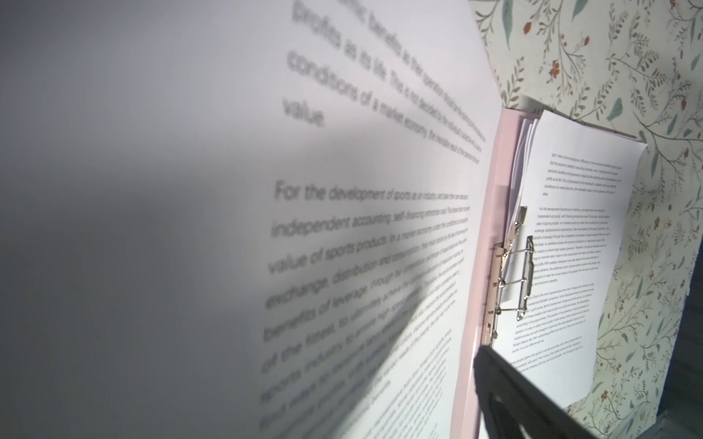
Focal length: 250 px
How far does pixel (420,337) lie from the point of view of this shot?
0.125 metres
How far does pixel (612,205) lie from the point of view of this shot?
0.285 metres
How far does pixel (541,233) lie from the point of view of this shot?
0.234 metres
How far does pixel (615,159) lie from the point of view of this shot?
0.273 metres
